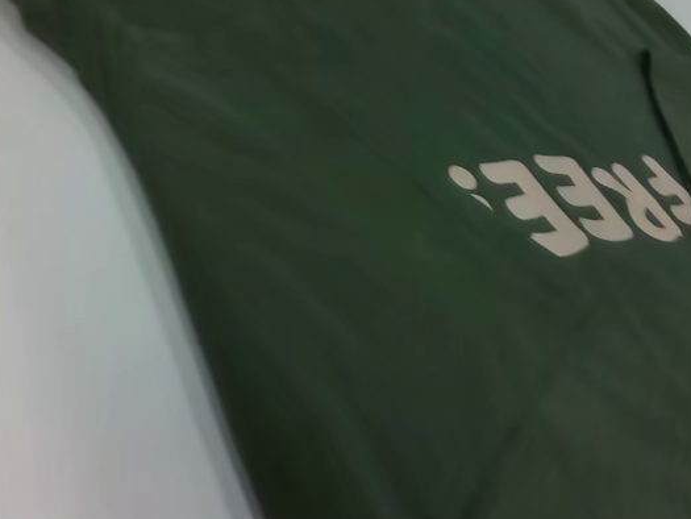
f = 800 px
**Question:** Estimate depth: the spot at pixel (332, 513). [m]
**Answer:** 0.21 meters.

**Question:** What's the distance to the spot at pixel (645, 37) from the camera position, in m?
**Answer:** It's roughly 0.56 meters from the lens.

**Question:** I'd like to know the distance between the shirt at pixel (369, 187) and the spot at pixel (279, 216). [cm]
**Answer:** Best guess: 5 centimeters.

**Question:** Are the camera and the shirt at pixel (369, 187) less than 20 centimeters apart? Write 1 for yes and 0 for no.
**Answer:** 0

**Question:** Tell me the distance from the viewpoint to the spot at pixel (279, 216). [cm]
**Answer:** Roughly 27 centimeters.

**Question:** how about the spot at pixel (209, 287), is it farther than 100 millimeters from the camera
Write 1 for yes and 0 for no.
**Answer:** 1

